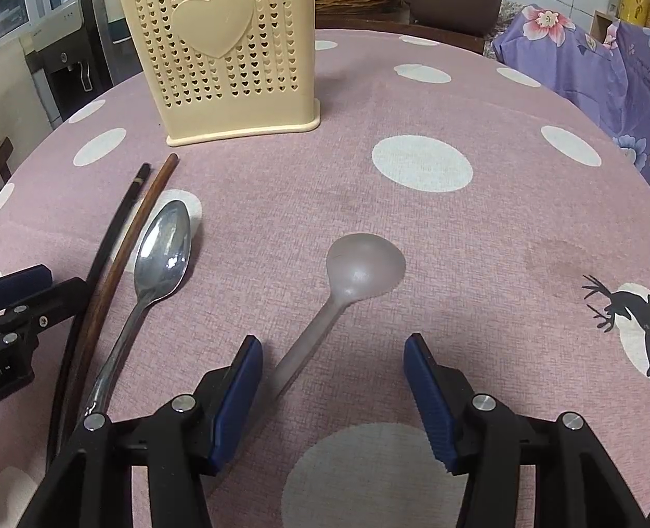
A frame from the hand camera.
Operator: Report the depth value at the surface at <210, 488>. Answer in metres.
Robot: 0.093 m.
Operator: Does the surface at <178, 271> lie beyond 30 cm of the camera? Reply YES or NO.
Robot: NO.
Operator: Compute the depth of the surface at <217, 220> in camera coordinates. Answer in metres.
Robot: 0.177 m.
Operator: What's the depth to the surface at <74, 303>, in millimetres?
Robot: 129 mm.
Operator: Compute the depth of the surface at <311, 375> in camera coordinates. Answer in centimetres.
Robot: 12.1 cm.
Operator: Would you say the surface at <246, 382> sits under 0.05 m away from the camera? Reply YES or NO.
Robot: NO.
